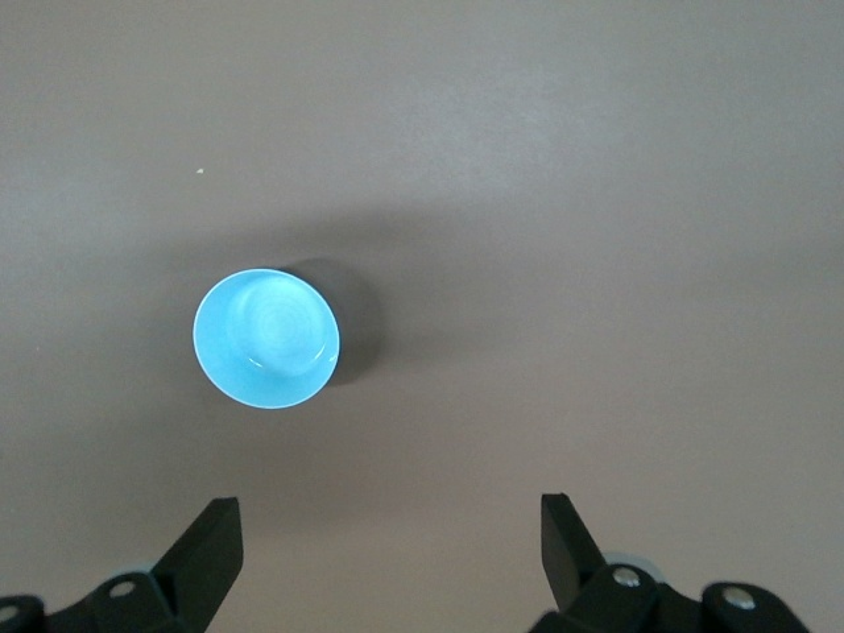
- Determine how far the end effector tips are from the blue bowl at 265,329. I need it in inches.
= 12.9
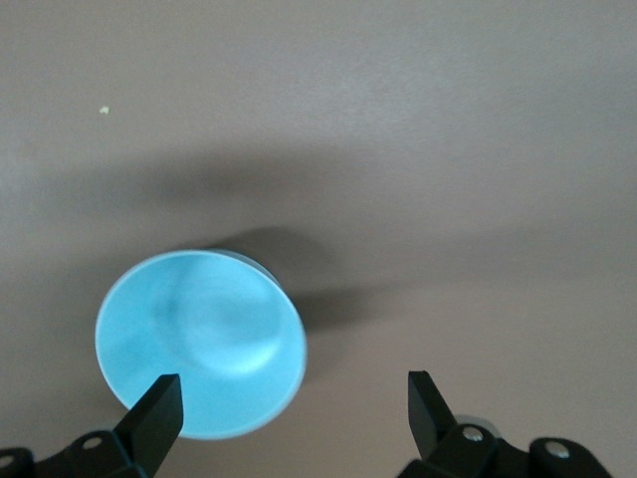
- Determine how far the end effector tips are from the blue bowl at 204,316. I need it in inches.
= 4.7
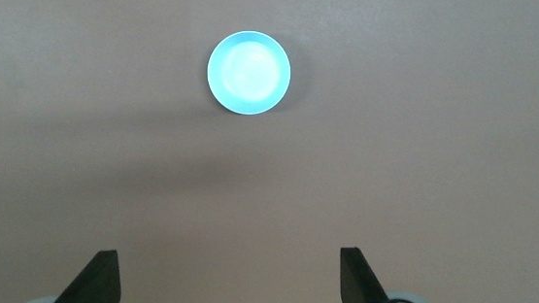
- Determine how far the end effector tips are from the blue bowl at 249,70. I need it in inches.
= 17.1
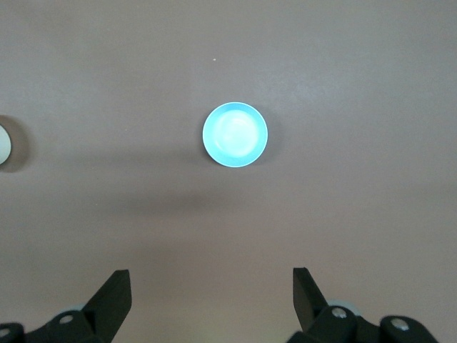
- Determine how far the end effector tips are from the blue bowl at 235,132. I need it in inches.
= 16.0
